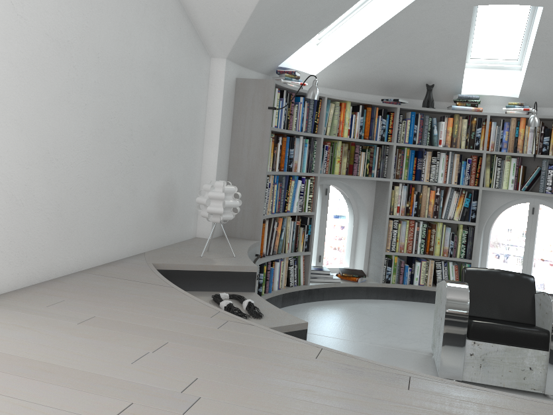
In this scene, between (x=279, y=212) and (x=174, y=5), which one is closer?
(x=174, y=5)

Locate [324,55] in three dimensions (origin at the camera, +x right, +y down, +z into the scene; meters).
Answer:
(0.48, -1.50, 5.75)

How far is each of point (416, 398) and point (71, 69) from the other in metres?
2.24

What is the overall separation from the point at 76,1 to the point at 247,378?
209 cm

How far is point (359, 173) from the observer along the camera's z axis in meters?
6.14

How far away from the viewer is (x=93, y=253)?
337 cm

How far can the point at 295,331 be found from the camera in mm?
3273

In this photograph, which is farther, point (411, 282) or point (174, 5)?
point (411, 282)

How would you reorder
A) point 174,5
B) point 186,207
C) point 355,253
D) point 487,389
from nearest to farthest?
point 487,389, point 174,5, point 186,207, point 355,253

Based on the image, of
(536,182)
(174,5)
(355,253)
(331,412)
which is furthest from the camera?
(355,253)

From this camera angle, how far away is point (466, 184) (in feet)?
20.5

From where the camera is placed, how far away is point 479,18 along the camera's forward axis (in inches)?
720

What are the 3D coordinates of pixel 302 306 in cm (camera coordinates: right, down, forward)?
(25, 95, 569)

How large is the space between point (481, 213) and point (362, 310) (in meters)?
1.85

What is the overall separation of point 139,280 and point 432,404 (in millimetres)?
1771

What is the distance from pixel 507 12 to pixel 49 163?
18214mm

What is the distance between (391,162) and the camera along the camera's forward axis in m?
6.16

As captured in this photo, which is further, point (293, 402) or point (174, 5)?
point (174, 5)

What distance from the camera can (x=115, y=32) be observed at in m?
3.30

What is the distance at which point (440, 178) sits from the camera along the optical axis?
20.6 feet

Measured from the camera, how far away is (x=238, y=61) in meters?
4.89

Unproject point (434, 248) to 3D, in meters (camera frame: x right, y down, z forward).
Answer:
(1.69, 0.44, 6.36)

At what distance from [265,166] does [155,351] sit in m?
2.95
